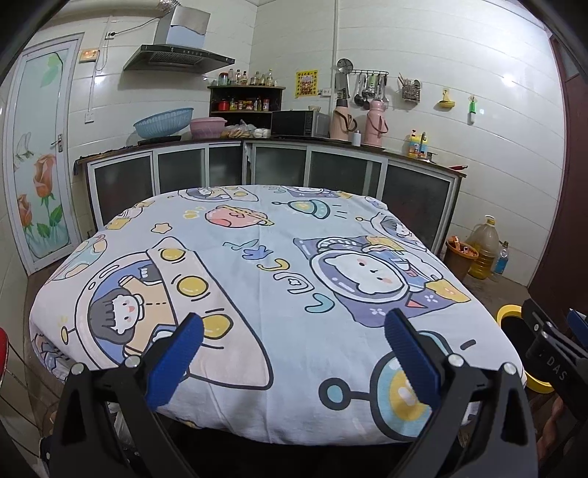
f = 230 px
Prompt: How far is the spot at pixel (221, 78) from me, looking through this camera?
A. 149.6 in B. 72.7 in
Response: B

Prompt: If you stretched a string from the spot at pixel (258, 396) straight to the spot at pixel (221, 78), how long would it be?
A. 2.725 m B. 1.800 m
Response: A

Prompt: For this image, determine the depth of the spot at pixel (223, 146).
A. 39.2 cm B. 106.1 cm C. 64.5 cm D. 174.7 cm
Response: D

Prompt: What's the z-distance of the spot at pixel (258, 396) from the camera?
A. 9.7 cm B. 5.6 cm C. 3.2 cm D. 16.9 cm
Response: D

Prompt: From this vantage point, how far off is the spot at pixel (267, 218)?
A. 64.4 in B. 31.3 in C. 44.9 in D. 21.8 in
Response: D

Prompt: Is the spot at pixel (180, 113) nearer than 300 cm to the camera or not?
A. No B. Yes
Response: B

